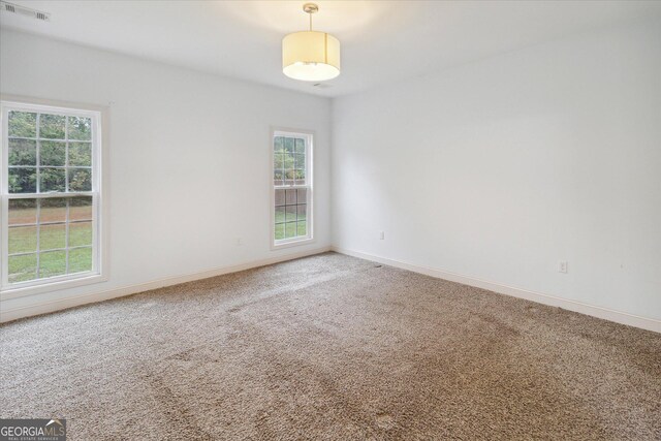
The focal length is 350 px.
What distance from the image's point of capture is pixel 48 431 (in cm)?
188

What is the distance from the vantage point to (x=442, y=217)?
4.56m

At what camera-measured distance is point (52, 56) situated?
3.37 meters

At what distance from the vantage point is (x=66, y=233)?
3602mm

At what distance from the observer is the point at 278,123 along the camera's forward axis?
5.24m

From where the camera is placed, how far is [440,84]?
444cm

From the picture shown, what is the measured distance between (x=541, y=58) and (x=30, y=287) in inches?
217

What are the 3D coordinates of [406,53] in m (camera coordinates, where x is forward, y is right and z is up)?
(3.78, 0.82, 1.81)

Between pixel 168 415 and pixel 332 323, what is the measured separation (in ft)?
5.08

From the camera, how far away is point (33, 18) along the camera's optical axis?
2.92m

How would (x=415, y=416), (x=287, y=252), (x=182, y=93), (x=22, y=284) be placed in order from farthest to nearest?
(x=287, y=252) → (x=182, y=93) → (x=22, y=284) → (x=415, y=416)

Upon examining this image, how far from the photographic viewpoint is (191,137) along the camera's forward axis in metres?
4.36

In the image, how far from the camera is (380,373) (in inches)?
93.5

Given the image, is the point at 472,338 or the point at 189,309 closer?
the point at 472,338

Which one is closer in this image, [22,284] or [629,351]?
[629,351]

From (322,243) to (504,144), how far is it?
325cm

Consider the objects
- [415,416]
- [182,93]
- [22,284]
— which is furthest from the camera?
[182,93]

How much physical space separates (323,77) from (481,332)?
2.56 metres

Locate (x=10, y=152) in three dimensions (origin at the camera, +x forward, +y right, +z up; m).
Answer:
(3.27, -2.98, 0.64)

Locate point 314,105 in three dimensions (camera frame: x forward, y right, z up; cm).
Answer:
(572, -26, 187)

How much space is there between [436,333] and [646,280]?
190 centimetres

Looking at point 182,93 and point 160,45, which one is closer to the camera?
point 160,45

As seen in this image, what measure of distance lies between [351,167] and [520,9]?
10.6ft
